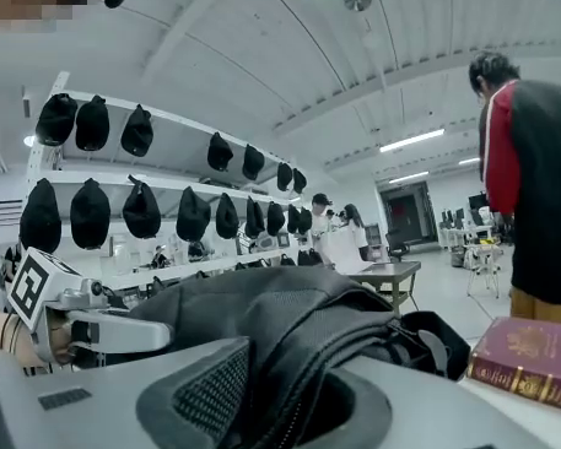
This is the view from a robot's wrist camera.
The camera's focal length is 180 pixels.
Input: Tell me the distance between point column 219, row 82 and point column 193, row 134. I need it in feet. Roughly is fine. Answer in JSON.
Output: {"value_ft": 4}
Input: I'd like the distance from the camera to point column 219, row 82. I need it in feet. Roughly is fine. Answer in JSON.
Output: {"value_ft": 6}
Input: Depth of point column 297, row 226 from the viewer? I need it in feet. Roughly is fine. Answer in JSON.
Output: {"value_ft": 5}
Input: Taking 10 feet as the threshold, is point column 220, row 113 beyond it from the camera? Answer in JSON.
Output: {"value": false}
Input: point column 298, row 81 or point column 154, row 331 nearer to camera
Answer in JSON.
Output: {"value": "point column 154, row 331"}
